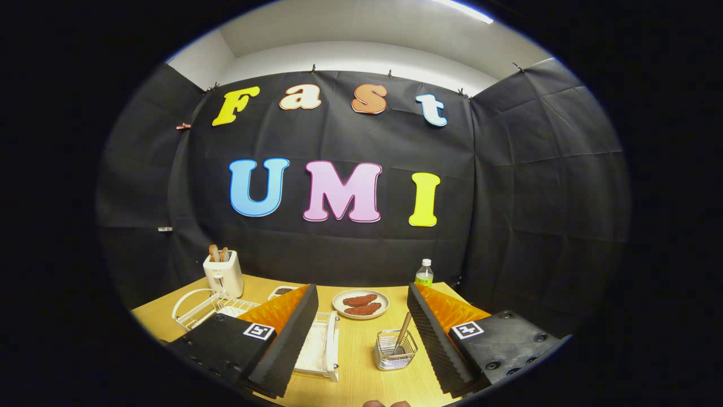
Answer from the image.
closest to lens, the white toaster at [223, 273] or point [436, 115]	the white toaster at [223, 273]
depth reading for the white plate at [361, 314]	48.8 cm
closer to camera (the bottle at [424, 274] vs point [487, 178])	the bottle at [424, 274]
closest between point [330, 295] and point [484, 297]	point [330, 295]
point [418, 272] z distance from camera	56.5 cm
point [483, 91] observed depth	78.2 cm
